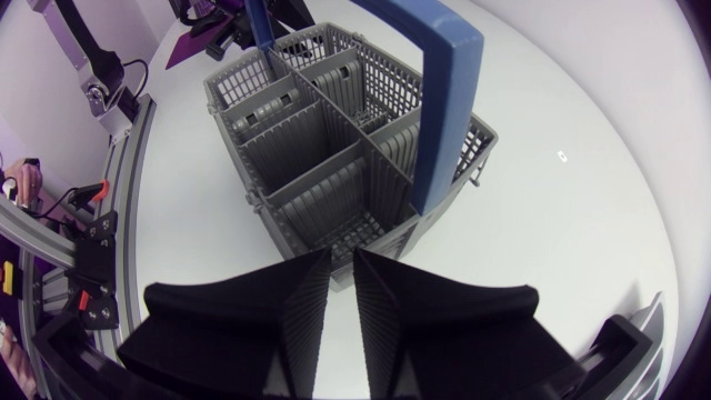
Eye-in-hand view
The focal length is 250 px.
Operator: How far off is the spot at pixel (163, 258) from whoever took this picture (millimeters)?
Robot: About 245 millimeters
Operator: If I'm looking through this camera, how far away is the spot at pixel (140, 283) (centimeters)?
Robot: About 22.8 centimeters
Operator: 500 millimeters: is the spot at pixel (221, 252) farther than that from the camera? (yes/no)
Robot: No
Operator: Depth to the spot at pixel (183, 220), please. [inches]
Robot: About 10.5 inches
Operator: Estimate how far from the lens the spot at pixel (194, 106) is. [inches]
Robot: About 14.8 inches
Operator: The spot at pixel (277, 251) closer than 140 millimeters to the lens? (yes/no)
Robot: No
